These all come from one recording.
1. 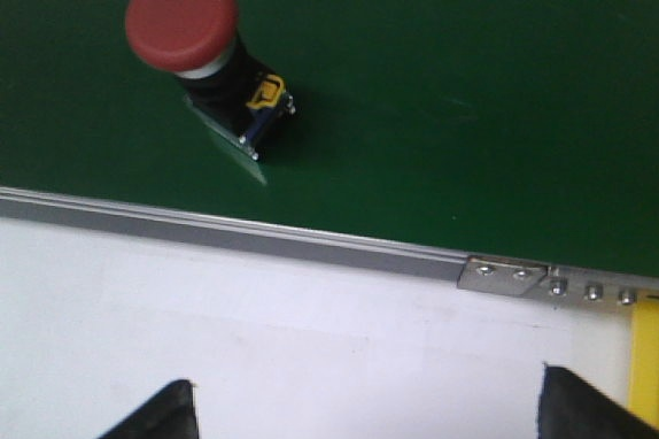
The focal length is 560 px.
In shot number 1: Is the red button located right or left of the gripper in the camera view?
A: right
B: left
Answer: B
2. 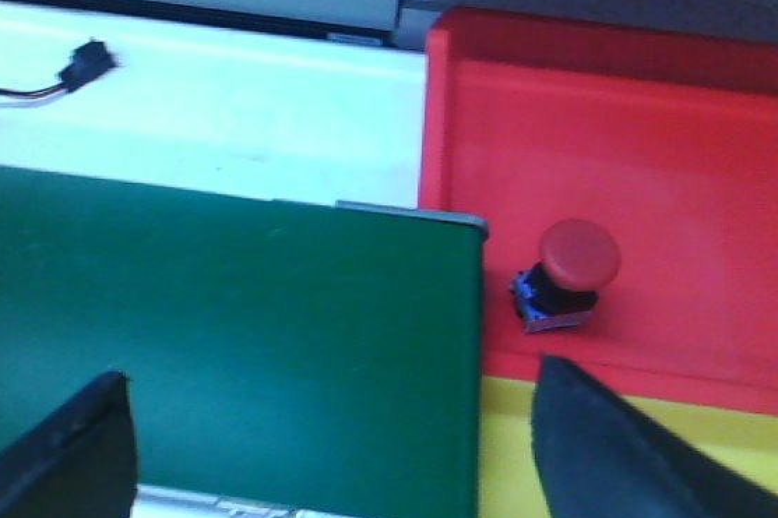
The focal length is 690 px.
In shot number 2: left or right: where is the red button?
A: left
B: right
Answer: B
